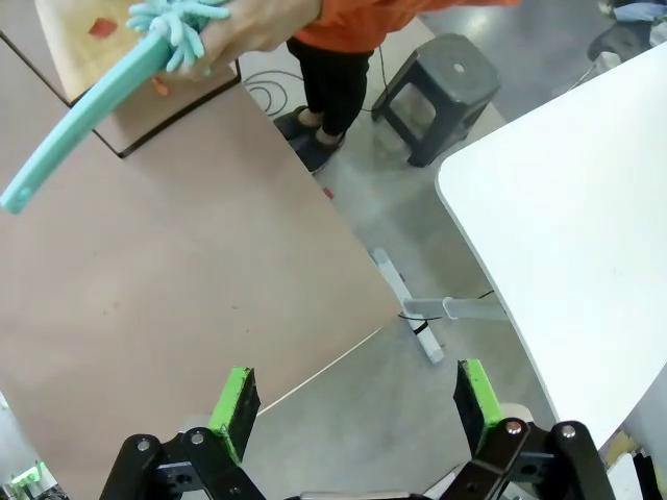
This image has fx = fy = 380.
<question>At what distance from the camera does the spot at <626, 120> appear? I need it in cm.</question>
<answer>Around 59.0 cm.</answer>
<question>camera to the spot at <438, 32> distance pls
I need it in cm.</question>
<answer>Around 153.7 cm.</answer>
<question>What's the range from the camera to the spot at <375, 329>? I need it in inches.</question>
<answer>Around 18.8 in.</answer>
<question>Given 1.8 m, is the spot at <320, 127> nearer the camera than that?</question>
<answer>Yes.</answer>
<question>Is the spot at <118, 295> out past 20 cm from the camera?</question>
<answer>Yes.</answer>
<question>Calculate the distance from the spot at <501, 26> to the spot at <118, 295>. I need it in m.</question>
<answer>Around 2.106 m.</answer>
